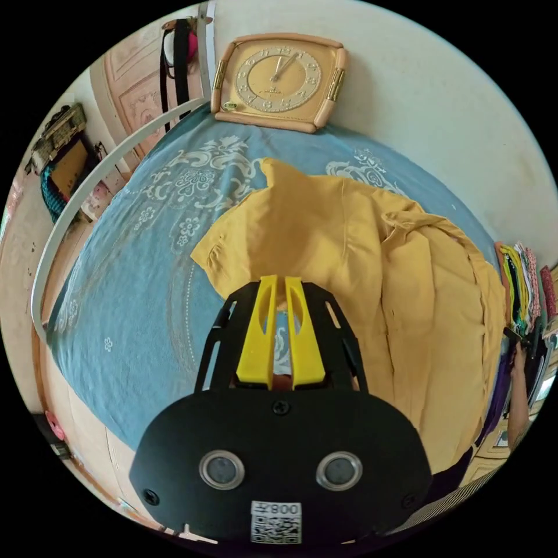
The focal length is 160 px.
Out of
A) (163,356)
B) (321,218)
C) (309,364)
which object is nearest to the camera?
(309,364)

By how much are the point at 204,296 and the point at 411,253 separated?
420mm

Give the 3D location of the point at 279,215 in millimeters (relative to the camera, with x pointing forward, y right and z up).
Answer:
(250, -2, 108)

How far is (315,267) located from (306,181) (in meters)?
0.193

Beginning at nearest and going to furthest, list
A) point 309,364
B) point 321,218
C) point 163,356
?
point 309,364 < point 163,356 < point 321,218

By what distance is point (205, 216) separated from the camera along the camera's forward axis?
30.1cm

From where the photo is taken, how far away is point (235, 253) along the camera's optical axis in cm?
23.9

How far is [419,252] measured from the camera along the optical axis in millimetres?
276

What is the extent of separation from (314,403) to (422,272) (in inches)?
14.57

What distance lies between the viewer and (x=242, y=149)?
37.7 cm

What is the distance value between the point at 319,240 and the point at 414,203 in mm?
362

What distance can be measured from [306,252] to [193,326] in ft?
0.735

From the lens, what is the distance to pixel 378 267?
9.72 inches

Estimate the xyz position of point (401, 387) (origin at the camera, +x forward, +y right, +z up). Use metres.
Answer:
(0.226, 0.236, -0.202)

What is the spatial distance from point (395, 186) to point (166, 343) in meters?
0.717

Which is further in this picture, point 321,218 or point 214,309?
point 321,218

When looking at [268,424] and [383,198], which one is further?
[383,198]

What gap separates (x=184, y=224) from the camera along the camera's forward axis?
293mm

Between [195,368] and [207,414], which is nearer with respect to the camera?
[207,414]

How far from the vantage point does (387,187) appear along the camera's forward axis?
0.386 m

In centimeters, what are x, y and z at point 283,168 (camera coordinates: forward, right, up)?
(26.3, 0.7, 21.5)

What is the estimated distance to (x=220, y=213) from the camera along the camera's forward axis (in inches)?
11.86

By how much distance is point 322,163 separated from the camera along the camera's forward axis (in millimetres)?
384
